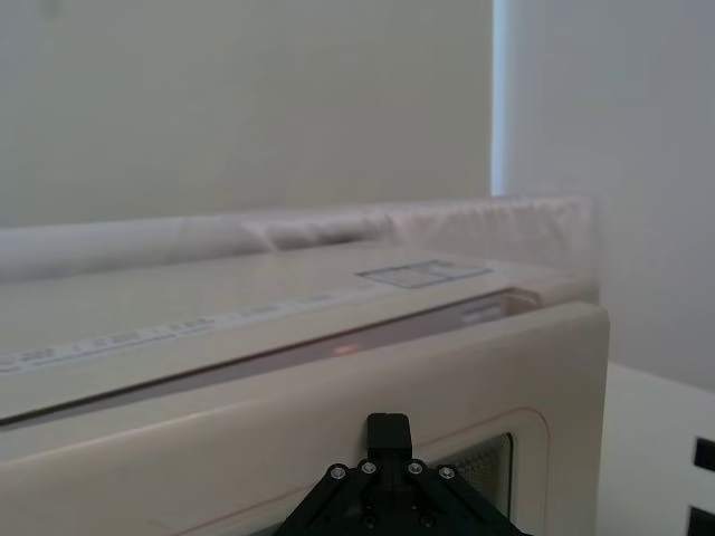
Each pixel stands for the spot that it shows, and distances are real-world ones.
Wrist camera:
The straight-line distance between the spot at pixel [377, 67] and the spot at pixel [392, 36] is 6.6 cm.
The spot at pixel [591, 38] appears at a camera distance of 82.9 cm.
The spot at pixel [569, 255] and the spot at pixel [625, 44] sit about 39.3 cm from each other.
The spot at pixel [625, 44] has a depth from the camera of 79.0 cm.
